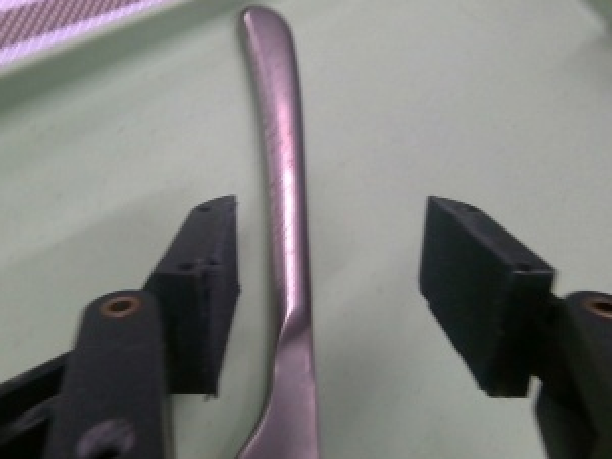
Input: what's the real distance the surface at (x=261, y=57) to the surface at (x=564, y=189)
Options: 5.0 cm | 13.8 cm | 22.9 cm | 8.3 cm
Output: 13.8 cm
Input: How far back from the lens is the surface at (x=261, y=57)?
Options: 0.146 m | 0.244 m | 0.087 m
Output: 0.146 m
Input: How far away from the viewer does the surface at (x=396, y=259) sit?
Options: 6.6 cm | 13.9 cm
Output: 13.9 cm
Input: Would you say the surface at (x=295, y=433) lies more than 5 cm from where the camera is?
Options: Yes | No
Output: Yes
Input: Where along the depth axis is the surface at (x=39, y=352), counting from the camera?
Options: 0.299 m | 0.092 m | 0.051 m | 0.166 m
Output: 0.092 m
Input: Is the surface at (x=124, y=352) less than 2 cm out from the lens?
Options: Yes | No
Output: No
